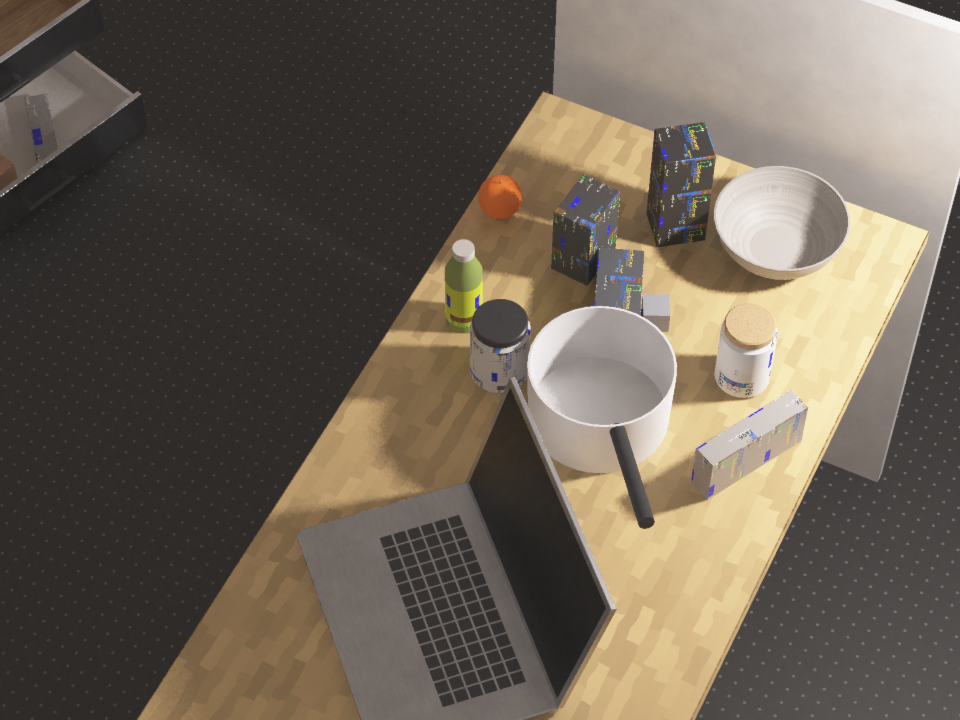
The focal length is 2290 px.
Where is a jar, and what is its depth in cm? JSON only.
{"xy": [746, 350], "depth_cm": 308.7}
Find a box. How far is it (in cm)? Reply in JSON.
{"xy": [749, 444], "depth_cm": 303.3}
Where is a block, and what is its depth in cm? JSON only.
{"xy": [656, 310], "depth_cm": 321.8}
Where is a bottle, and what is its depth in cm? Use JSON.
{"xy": [462, 287], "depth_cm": 315.4}
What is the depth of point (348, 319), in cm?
419.8
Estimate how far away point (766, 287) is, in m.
3.290
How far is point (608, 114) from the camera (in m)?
3.585
